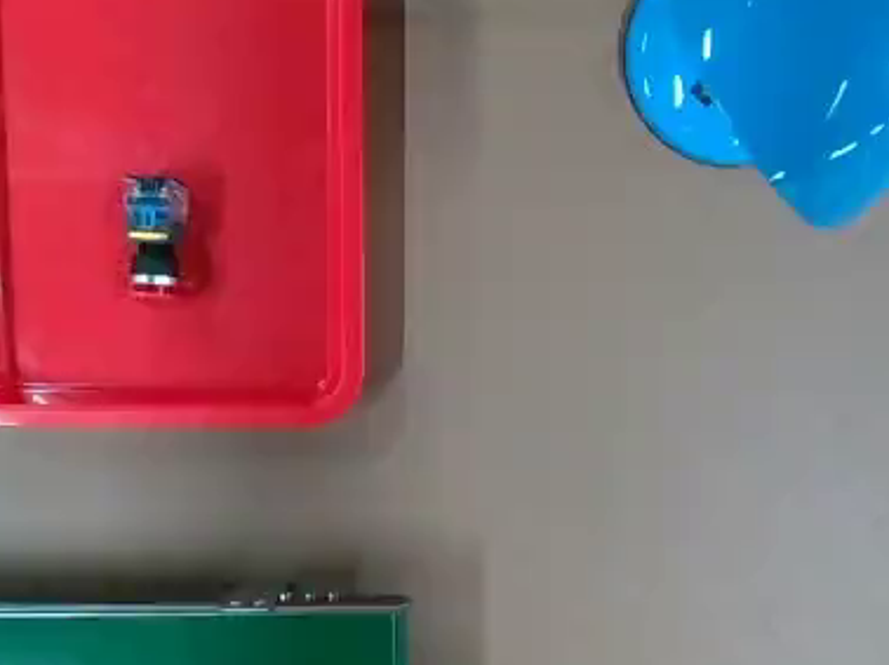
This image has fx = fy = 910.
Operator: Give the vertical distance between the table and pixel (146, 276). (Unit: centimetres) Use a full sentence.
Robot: Measured up from the table, pixel (146, 276) is at 3.1 cm.
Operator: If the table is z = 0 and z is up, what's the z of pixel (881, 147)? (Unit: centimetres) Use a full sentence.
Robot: Measured up from the table, pixel (881, 147) is at 30.2 cm.
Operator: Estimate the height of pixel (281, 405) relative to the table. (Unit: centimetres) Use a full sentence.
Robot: Pixel (281, 405) is 2.9 cm above the table.
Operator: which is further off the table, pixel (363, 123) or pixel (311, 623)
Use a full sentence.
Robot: Of pixel (363, 123) and pixel (311, 623), pixel (311, 623) is higher.
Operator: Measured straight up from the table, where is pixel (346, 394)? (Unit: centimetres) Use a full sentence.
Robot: Relative to the table, the height of pixel (346, 394) is 3.0 cm.
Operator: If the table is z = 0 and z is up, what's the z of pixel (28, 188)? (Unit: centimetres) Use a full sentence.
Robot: Relative to the table, the height of pixel (28, 188) is 0.0 cm.
